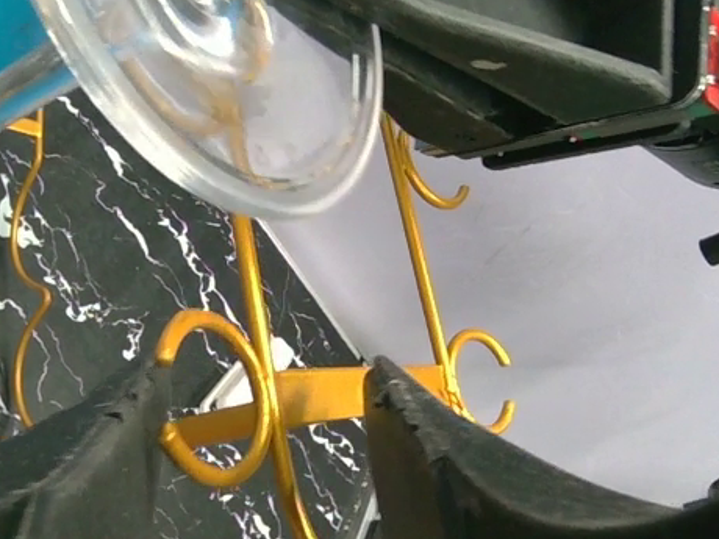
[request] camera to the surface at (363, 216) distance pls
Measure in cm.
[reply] ~71.5 cm
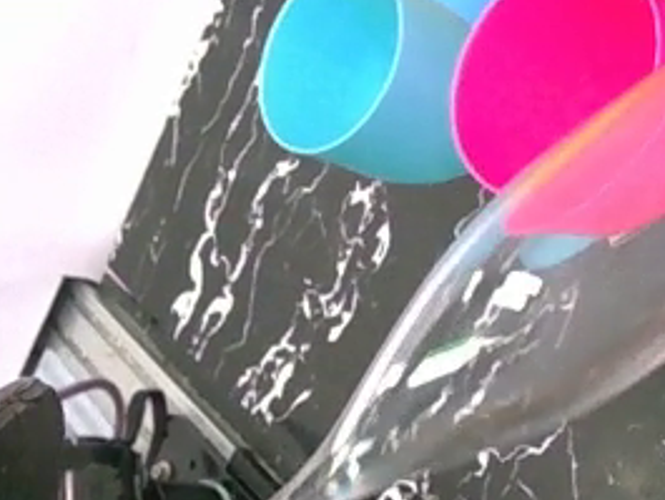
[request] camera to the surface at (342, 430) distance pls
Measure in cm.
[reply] ~23.3 cm
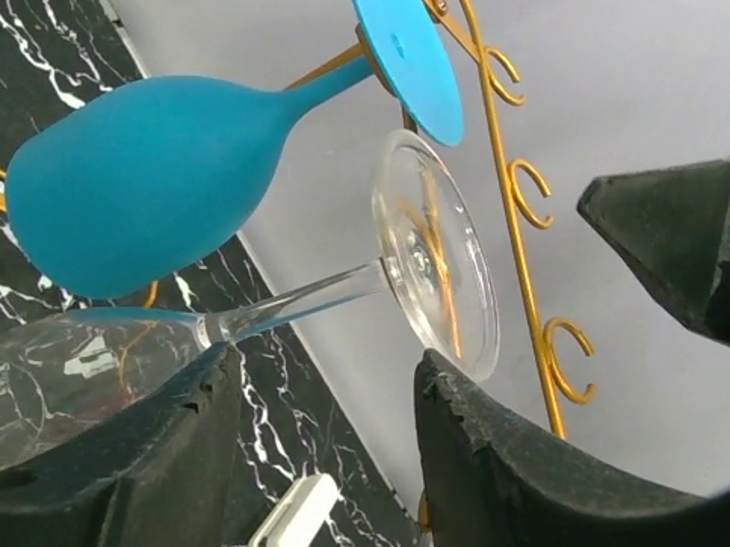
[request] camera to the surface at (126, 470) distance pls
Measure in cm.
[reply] ~7.3 cm
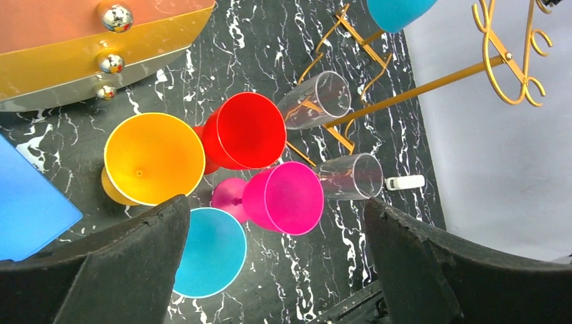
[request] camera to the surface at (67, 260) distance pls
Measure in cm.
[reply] ~6.6 cm
